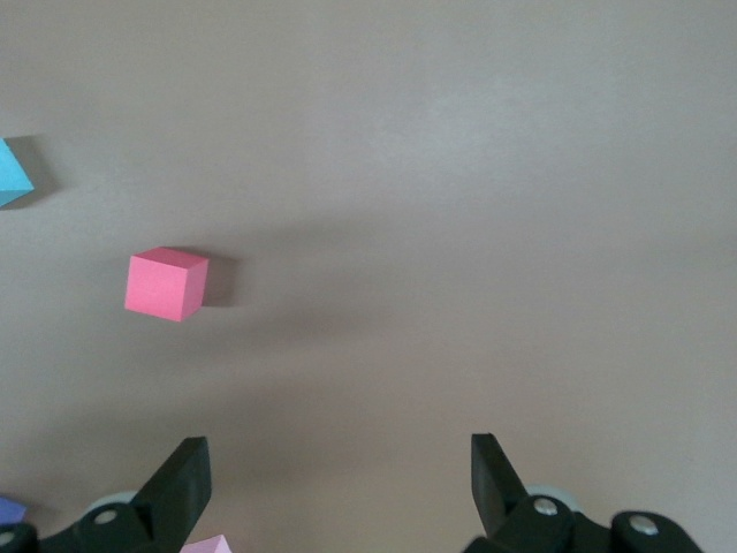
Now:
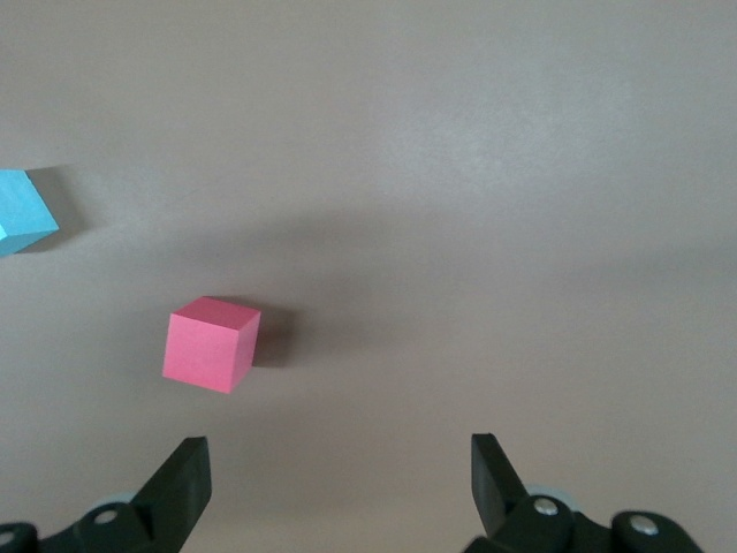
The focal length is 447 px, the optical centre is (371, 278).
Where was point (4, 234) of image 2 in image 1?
out of view
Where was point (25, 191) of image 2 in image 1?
[5, 156]
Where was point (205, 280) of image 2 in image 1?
[161, 233]
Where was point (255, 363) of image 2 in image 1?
[205, 302]
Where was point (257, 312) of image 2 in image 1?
[205, 259]
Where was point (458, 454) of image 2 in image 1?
[374, 378]
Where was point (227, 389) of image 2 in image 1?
[178, 319]
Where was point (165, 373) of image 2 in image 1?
[126, 305]
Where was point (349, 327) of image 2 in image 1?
[282, 272]
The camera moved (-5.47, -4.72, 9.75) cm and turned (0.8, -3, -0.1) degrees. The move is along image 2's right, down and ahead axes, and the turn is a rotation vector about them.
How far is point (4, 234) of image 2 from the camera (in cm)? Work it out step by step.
In image 1: out of view, so can't triangulate
Estimated depth ≈ 36.6 cm
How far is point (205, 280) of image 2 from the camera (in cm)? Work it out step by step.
In image 1: (161, 233)
Lens distortion: small
With the camera's turn undone = (161, 233) rotated by (-0.8, 3, 0.1) degrees = (189, 240)
Shift in y = 240 − 280 = -40 px
Pixels from centre = 240 − 278 = -38 px
Depth = (focal length × move down − pixels from centre × move ahead) / shift = (447 × (-4.72) − (-38) × 9.75) / (-40) = (-2109.84 − (-370.5)) / (-40) = -1739.34 / (-40) = 43.5 cm
